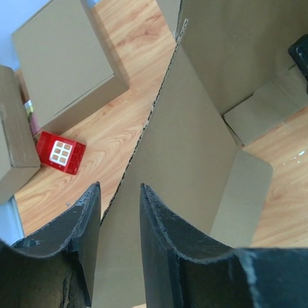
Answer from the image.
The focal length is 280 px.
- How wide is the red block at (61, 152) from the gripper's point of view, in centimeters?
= 6.4
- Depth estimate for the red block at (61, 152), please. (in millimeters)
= 550
